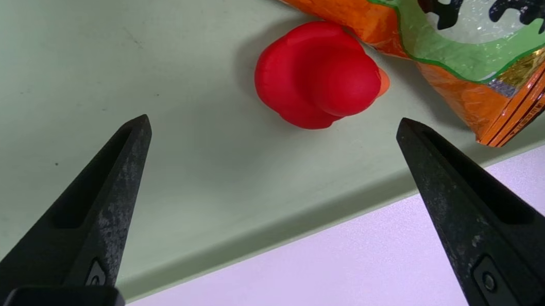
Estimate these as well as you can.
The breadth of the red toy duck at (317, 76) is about 4.4 centimeters.
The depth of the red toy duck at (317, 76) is 12.8 centimeters.
